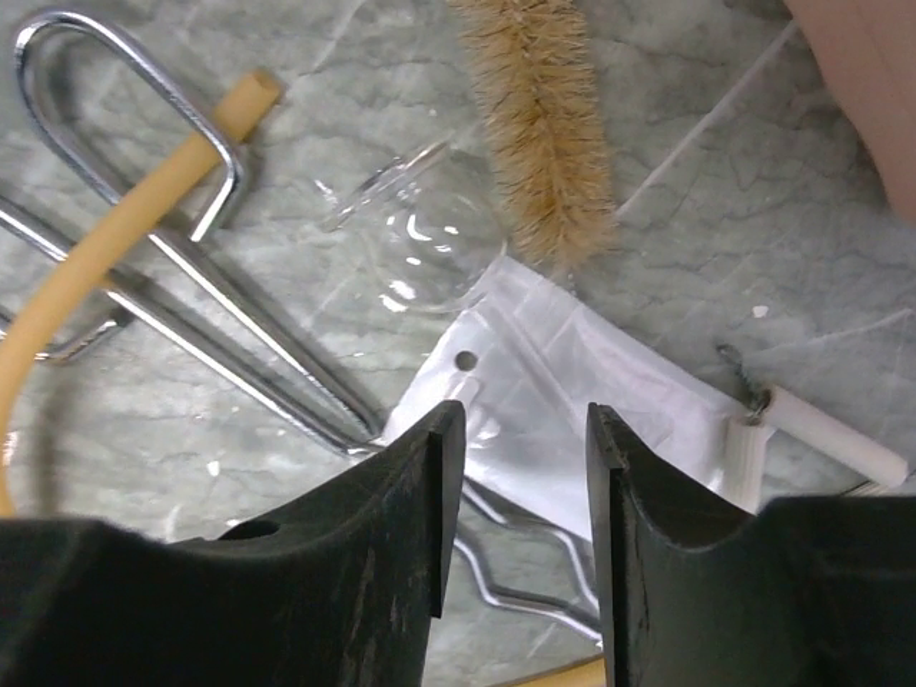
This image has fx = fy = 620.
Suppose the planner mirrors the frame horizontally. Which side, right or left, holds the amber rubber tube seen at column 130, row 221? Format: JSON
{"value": "right"}
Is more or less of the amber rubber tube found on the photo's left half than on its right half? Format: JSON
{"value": "more"}
